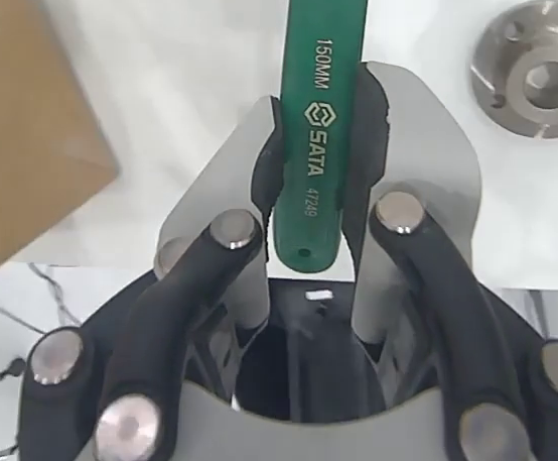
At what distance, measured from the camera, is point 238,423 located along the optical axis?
6.8 centimetres

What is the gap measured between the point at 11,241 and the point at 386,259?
22.0 centimetres

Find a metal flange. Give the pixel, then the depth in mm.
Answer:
[548, 81], 162 mm

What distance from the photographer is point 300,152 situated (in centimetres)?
12.3

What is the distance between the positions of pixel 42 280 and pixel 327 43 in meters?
1.690

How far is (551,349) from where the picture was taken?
0.240 feet

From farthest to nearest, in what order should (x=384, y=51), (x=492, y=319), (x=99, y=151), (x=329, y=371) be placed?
(x=329, y=371) > (x=99, y=151) > (x=384, y=51) > (x=492, y=319)

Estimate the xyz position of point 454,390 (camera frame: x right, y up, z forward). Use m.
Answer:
(0.022, -0.021, 0.067)

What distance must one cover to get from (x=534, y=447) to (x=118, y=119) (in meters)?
0.270

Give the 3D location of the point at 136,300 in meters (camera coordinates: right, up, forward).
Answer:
(-0.024, -0.011, 0.084)

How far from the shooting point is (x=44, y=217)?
0.866 ft

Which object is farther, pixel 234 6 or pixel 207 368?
pixel 234 6

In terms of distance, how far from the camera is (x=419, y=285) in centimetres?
8.0

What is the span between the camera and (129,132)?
0.946 ft

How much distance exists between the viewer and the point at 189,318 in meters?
0.079

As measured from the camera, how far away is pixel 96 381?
7.8 cm

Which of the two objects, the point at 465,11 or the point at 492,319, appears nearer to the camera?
the point at 492,319

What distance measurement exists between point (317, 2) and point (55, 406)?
88 mm
